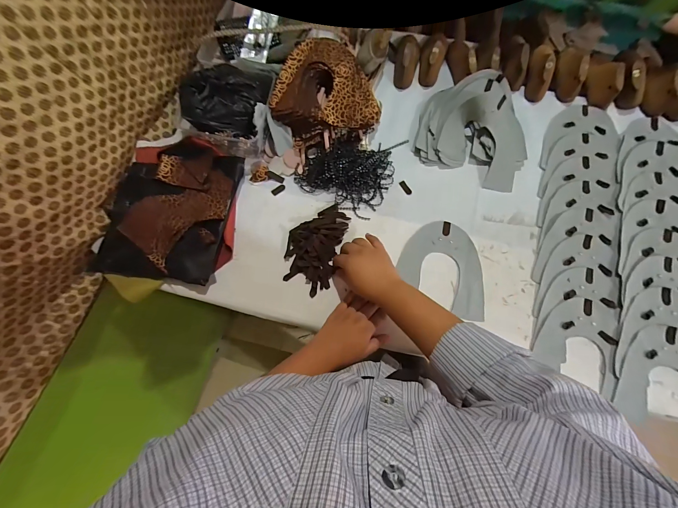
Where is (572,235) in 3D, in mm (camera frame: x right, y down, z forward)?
(405, -33, 501)

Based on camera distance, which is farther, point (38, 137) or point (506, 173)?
point (506, 173)

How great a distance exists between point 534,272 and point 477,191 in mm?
171

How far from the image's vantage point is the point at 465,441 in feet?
0.57

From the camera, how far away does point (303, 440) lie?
0.559ft

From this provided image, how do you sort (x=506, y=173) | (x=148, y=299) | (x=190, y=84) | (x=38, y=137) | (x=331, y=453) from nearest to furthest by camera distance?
(x=331, y=453) → (x=38, y=137) → (x=190, y=84) → (x=506, y=173) → (x=148, y=299)

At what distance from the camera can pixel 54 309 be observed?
1.671ft

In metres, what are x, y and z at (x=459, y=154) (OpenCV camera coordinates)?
(0.233, -0.191, 0.556)

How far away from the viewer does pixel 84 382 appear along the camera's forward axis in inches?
24.19

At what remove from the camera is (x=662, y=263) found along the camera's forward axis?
0.48 meters

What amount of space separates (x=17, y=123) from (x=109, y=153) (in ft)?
0.47

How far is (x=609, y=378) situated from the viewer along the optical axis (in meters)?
0.43

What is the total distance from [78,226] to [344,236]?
0.46 m

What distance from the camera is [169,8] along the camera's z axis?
522mm

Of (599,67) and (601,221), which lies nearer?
(601,221)

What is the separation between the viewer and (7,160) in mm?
362

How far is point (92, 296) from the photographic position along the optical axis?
555 millimetres

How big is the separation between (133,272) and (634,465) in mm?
642

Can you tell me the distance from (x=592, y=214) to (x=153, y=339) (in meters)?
1.06

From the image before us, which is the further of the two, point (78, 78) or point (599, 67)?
point (599, 67)

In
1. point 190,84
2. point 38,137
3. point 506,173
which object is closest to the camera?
point 38,137

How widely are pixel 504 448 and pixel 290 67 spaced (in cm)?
60.8

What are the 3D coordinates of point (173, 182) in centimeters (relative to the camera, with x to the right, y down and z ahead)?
(-30.9, -13.2, 53.8)
